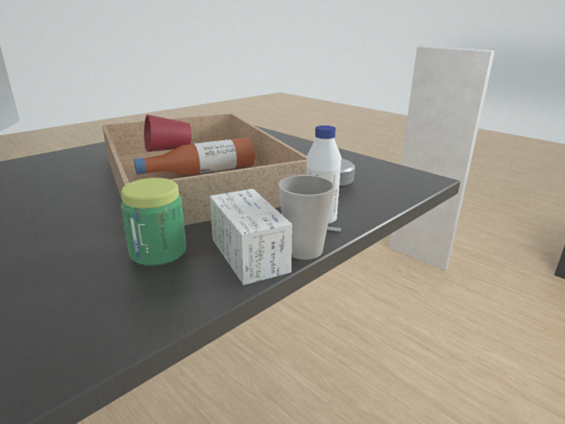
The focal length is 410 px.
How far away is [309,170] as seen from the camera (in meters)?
0.624

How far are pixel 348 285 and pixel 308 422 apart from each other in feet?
2.493

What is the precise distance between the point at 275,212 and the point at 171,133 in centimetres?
37.5

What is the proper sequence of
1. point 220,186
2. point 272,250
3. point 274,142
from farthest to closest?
point 274,142 → point 220,186 → point 272,250

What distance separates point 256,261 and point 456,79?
1.592 m

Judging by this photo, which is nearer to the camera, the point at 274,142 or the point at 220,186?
the point at 220,186

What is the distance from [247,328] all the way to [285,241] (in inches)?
49.53

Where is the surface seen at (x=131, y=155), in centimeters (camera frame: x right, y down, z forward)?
(-34.1, -12.7, 93.9)

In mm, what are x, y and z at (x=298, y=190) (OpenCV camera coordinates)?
(22, -30, 570)

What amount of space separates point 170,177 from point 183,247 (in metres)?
0.302

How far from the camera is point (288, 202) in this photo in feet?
1.699

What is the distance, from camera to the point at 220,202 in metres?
0.547

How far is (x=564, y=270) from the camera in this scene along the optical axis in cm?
199.6

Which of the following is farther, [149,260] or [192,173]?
[192,173]

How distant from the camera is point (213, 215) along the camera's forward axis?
0.570 meters

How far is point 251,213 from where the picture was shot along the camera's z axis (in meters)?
0.519

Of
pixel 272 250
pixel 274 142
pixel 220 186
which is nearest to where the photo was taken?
pixel 272 250

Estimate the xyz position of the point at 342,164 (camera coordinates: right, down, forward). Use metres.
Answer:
(0.115, -0.091, 0.800)

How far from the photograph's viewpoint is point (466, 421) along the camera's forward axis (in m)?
1.296

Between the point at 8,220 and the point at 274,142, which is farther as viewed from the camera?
the point at 274,142

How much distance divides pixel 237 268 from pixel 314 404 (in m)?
1.022

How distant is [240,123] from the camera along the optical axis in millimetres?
964

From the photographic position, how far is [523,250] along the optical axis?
2257 mm
